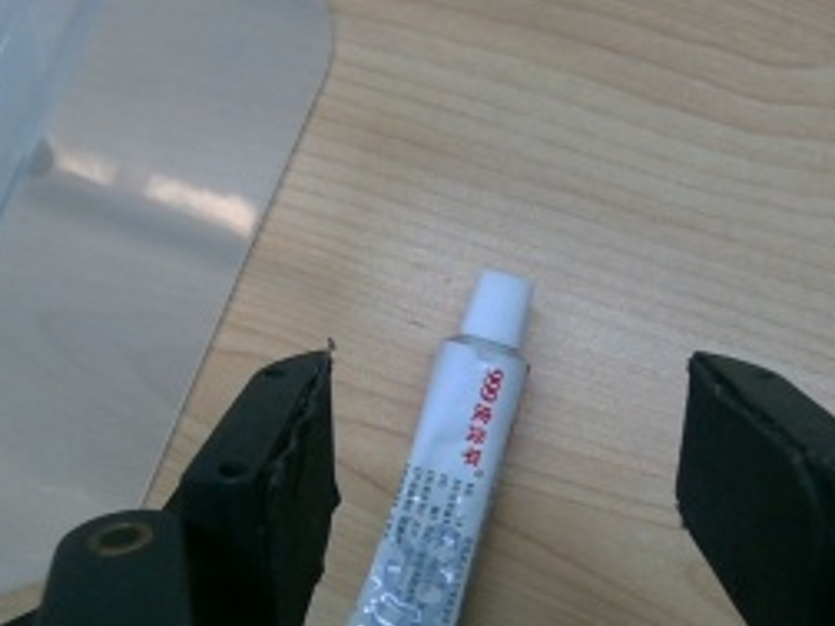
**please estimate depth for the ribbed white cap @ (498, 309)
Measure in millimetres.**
Depth: 166 mm.

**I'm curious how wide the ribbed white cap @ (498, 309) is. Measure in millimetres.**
I'd put it at 13 mm.

